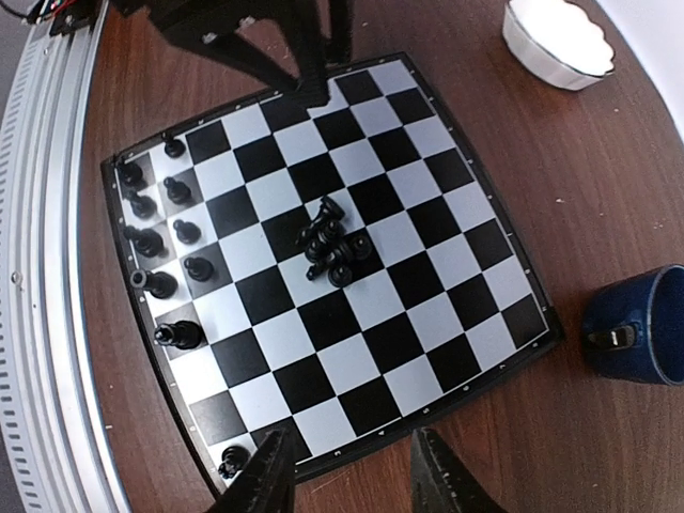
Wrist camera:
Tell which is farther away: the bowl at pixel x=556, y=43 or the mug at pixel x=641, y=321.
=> The bowl.
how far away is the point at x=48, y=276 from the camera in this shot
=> ~234 mm.
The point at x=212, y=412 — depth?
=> ~211 mm.
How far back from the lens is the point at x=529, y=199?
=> ~282 mm.
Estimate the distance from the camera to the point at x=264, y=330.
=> ~226 mm.
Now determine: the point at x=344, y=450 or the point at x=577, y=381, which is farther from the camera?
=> The point at x=577, y=381.
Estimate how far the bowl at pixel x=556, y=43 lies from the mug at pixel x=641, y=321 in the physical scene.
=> ~331 mm.
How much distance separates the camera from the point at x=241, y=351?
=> ~222 mm.
